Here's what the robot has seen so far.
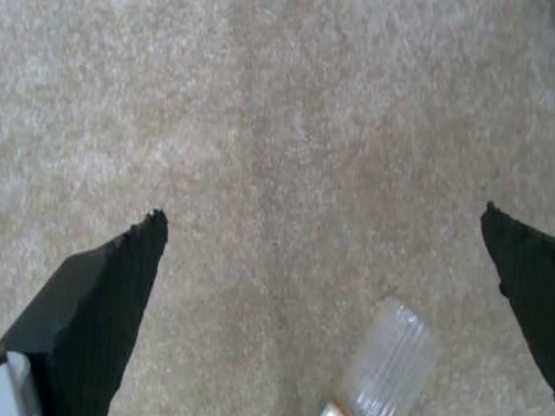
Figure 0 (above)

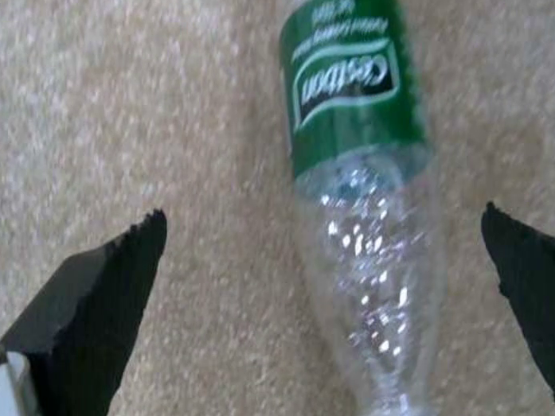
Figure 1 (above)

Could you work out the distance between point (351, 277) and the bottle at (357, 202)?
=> About 2.3 centimetres.
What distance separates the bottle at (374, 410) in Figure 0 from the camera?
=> Maybe 28.4 centimetres.
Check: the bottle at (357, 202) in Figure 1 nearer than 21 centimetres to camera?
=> yep
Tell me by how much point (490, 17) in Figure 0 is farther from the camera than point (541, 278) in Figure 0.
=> Around 29.5 centimetres, I think.
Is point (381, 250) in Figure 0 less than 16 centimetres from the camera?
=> nope
